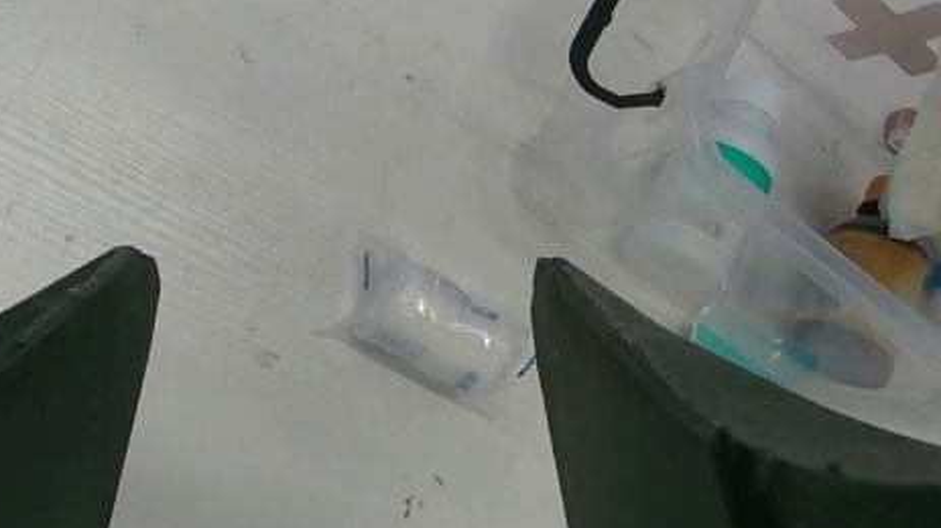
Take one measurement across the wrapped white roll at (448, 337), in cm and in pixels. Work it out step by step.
Actual span ~ 7.3 cm
Endpoints: (357, 290), (519, 375)
Span in the image = sqrt((519 - 357)**2 + (375 - 290)**2) = 183 px
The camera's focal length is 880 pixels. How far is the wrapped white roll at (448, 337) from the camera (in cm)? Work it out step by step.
Depth = focal length * actual span / span in the image = 880 * 7.3 / 183 = 35.1 cm
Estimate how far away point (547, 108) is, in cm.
39.9
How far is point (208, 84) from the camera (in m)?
0.35
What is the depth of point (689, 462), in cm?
7.4
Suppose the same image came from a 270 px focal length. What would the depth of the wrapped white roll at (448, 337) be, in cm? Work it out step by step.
Depth = focal length * actual span / span in the image = 270 * 7.3 / 183 = 10.8 cm
